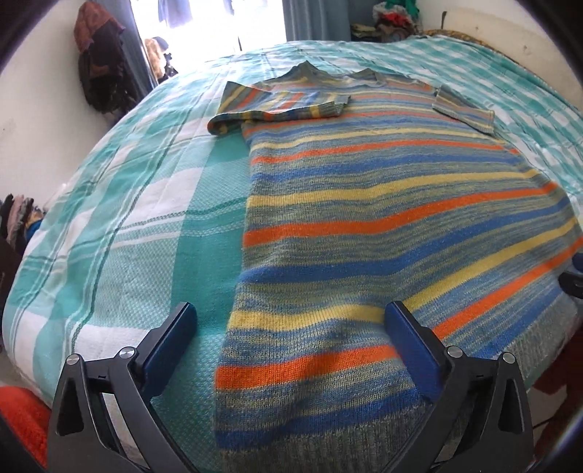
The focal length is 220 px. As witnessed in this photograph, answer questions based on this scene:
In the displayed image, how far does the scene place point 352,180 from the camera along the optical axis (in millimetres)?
150

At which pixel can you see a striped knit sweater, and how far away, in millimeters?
[364, 203], 133 millimeters

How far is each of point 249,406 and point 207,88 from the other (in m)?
0.65

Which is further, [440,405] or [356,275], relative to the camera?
[356,275]

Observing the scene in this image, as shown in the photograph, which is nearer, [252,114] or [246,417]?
[246,417]

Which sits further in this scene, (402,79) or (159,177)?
(402,79)

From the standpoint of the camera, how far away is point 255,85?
357 millimetres

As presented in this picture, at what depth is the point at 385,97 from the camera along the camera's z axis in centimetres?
27.6

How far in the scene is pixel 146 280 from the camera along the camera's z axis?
4.77 inches

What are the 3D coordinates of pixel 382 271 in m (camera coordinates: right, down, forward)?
(0.047, 0.015, 0.104)

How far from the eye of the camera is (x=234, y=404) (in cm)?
6.7

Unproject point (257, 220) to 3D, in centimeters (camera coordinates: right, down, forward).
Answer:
(-1.9, -1.2, 13.4)

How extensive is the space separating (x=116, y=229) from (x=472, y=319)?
0.27 meters

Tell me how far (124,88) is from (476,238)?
2515mm

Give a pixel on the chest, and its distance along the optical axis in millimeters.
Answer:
(370, 158), 167 millimeters

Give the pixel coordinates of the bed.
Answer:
(400, 51)

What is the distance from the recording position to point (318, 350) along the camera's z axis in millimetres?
78

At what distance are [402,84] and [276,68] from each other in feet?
1.09

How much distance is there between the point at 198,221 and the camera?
153 mm

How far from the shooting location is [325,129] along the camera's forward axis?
0.696 ft
